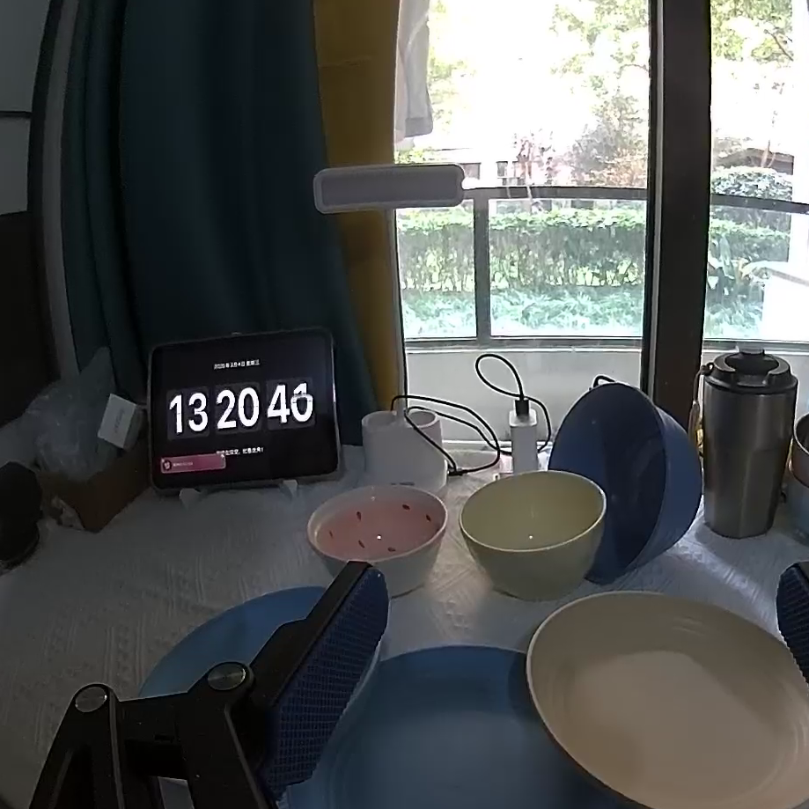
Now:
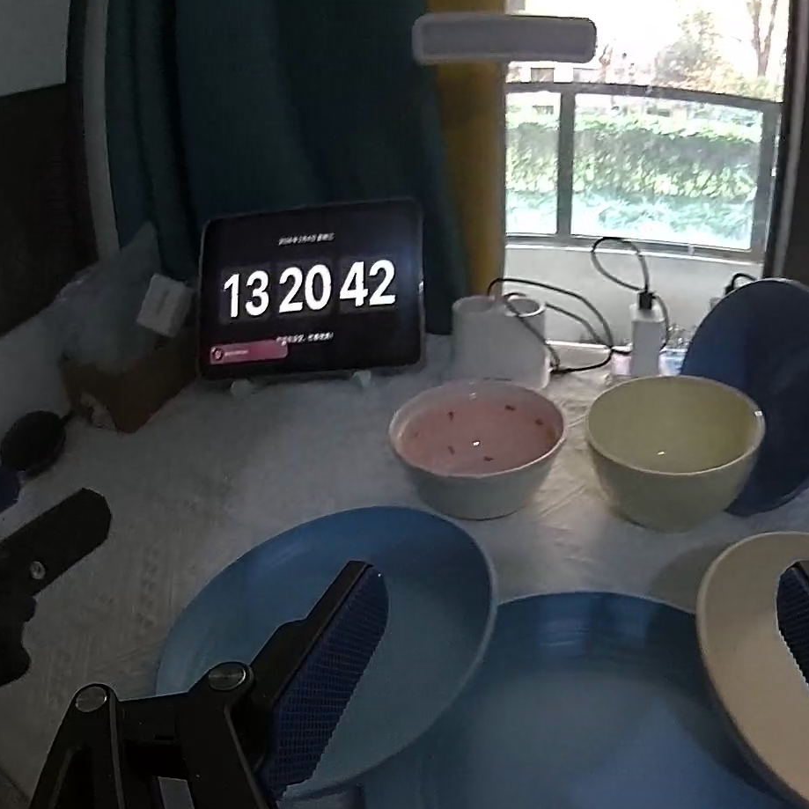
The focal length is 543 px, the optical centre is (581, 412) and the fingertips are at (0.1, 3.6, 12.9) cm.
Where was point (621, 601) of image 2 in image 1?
[485, 652]
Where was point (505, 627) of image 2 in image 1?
[389, 676]
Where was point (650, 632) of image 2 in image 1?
[511, 677]
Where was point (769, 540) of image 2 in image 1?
[600, 599]
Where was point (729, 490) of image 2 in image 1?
[580, 562]
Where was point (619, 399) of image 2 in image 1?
[488, 494]
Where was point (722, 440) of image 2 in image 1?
[576, 521]
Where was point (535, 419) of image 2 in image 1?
[425, 515]
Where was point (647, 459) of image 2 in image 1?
[512, 542]
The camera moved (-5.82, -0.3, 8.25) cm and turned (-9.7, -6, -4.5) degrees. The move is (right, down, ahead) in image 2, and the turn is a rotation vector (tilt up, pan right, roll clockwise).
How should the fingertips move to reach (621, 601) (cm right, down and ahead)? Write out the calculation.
Same point in image 1: (485, 652)
Lens distortion: too large to triangulate
Estimated depth ≈ 26.9 cm
Right of the camera ≈ 2.1 cm
Down from the camera ≈ 9.8 cm
Offset = (right, down, depth) - fingertips = (2.1, 9.8, 26.9) - (0.1, 3.6, 12.9) = (2.0, 6.2, 14.0) cm
Between the fingers? no
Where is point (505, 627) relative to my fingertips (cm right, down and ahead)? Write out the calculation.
Same point in image 1: (389, 676)
Lens distortion: too large to triangulate
Estimated depth ≈ 26.6 cm
Right of the camera ≈ -4.0 cm
Down from the camera ≈ 11.2 cm
Offset = (right, down, depth) - fingertips = (-4.0, 11.2, 26.6) - (0.1, 3.6, 12.9) = (-4.1, 7.6, 13.7) cm
Between the fingers? no
